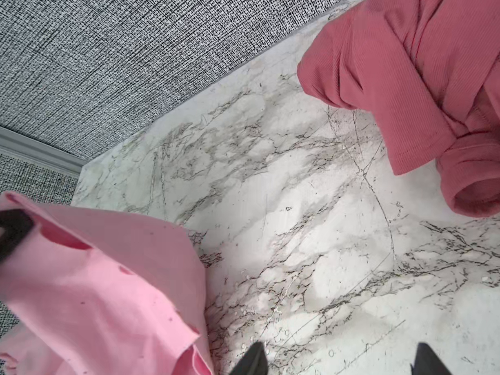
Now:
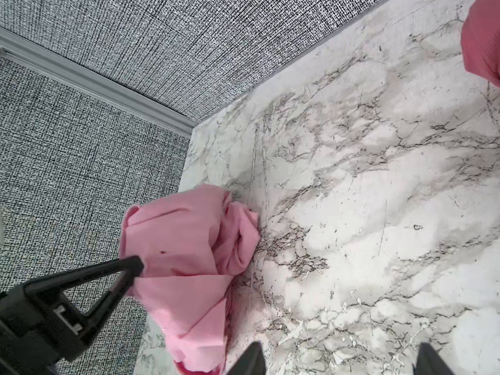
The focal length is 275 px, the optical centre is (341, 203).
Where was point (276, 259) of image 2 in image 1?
hidden
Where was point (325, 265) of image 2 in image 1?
[219, 258]
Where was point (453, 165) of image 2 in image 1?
[310, 160]
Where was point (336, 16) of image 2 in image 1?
[227, 62]
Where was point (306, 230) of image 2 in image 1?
[203, 233]
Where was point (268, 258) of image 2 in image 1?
hidden
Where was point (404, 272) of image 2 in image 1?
[280, 243]
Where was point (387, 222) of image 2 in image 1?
[267, 210]
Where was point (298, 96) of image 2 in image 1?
[195, 125]
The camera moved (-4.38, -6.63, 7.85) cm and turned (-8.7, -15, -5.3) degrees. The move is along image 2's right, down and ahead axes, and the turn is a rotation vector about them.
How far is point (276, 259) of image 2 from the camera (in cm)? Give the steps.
In image 1: hidden, so can't triangulate
Estimated depth: about 37.3 cm
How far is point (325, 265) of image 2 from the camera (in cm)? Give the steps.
In image 1: (219, 258)
Lens distortion: small
With the camera's turn undone = (219, 258) rotated by (8.7, 15, 5.3) degrees = (297, 206)
Parallax in y = 206 - 265 = -59 px
Pixels from centre = 206 - 203 = 3 px
Depth = (focal length * move down - pixels from centre * move ahead) / parallax = (275 * (-6.63) - 3 * 7.85) / (-59) = (-1823.25 - 23.55) / (-59) = -1846.8 / (-59) = 31.3 cm
